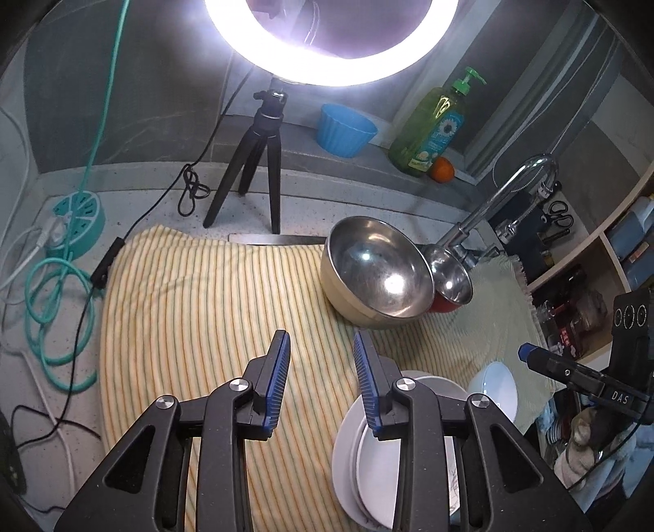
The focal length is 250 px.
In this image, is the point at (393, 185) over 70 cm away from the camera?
No
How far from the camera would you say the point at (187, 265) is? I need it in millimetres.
Somewhere near 247 mm.
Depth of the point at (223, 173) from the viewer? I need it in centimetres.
34.0 cm or so.
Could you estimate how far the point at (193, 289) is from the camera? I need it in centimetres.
Somewhere near 23.5 cm.
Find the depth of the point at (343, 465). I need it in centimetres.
17.6 cm, roughly.
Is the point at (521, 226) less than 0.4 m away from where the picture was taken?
No
